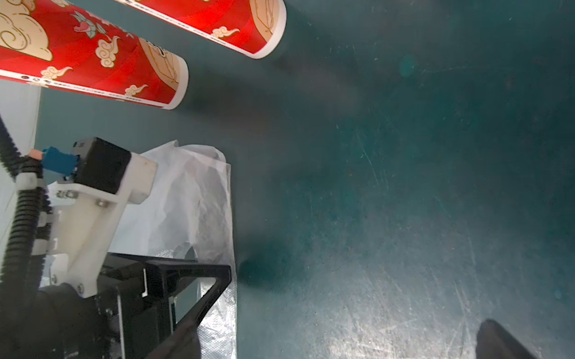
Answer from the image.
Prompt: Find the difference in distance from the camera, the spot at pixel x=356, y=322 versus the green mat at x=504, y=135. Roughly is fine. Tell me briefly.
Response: 5 cm.

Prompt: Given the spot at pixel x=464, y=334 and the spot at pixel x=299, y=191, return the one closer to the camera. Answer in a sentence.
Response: The spot at pixel x=464, y=334 is nearer the lens.

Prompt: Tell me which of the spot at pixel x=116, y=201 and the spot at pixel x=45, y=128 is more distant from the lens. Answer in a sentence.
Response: My answer is the spot at pixel x=45, y=128.

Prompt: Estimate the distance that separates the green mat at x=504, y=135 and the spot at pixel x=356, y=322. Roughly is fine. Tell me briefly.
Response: Somewhere around 15 cm.

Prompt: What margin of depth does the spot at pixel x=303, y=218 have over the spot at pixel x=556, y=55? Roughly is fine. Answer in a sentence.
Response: My estimate is 10 cm.

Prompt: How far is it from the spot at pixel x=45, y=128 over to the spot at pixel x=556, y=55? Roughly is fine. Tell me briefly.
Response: approx 78 cm

